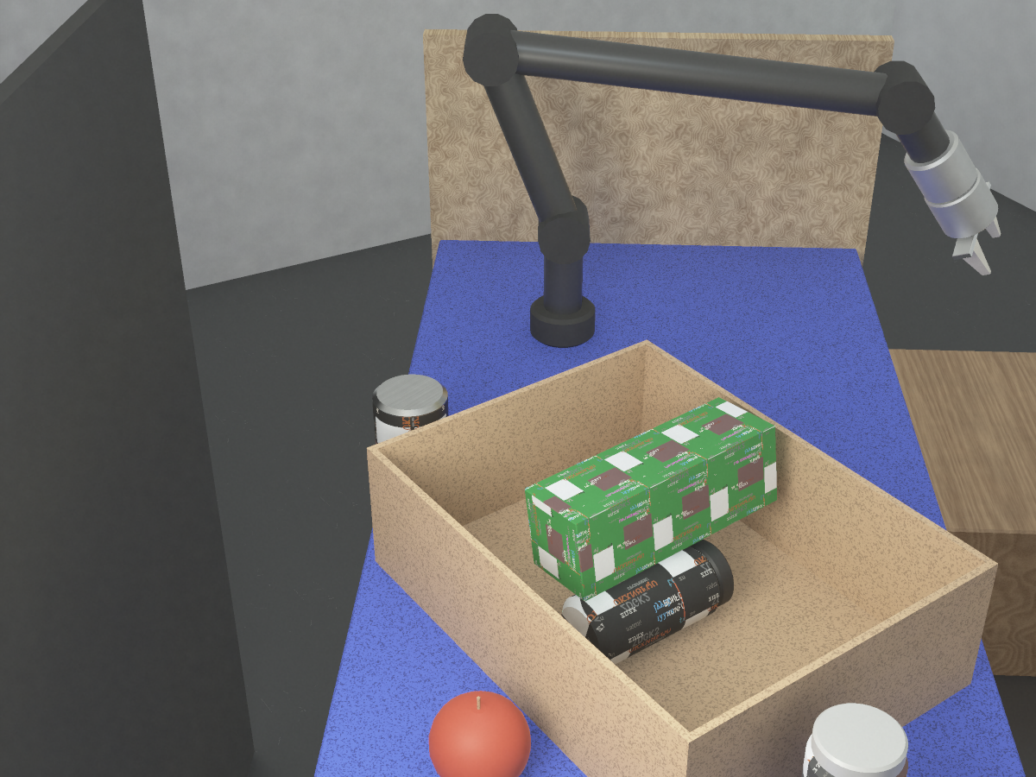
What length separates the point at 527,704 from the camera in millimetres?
1061

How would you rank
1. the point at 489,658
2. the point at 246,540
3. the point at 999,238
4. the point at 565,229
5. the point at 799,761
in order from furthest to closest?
the point at 999,238 > the point at 246,540 > the point at 565,229 > the point at 489,658 > the point at 799,761

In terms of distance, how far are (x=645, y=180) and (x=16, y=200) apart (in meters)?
0.738

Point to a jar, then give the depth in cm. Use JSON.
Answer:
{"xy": [653, 602], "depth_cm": 109.2}

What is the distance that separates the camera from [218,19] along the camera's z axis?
3.330 metres

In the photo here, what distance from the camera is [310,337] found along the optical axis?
11.225 feet

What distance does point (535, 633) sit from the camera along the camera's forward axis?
1.011 m

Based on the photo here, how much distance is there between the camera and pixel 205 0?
10.803 ft

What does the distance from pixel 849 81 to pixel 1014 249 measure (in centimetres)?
265.3

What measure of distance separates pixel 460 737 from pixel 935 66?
3.688m

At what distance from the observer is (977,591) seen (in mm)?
1030

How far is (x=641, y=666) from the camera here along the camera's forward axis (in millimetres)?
1107

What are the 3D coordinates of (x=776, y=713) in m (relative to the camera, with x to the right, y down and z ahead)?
(0.172, 0.216, 0.933)

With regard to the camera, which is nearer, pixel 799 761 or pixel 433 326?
pixel 799 761

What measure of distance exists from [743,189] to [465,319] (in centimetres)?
38.4

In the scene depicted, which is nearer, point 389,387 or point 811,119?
point 389,387

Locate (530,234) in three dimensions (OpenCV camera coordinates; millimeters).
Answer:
(15, -191, 1741)

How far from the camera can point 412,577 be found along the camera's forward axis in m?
1.167
